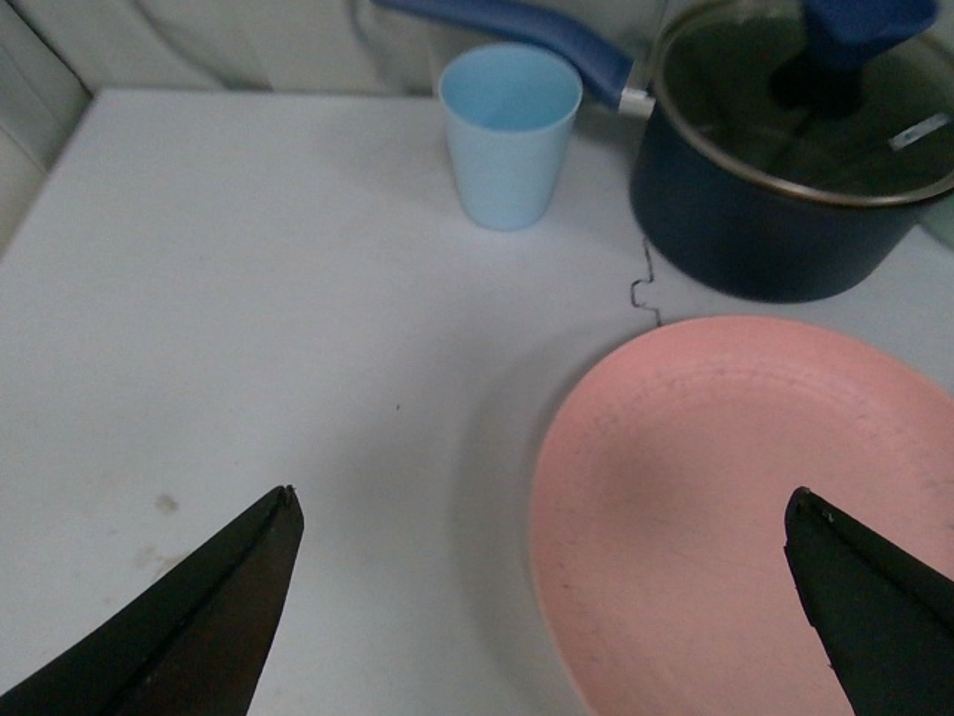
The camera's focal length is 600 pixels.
**Question:** What's the lateral misalignment of the pink plate seen at (x=746, y=507) relative to the jaws? Report lengths in m. Number only. Use signs: + is right.
**Answer:** 0.121

**Question:** What depth does the camera see the pink plate seen at (x=746, y=507) at? Report lengths in m. Number only.
**Answer:** 0.285

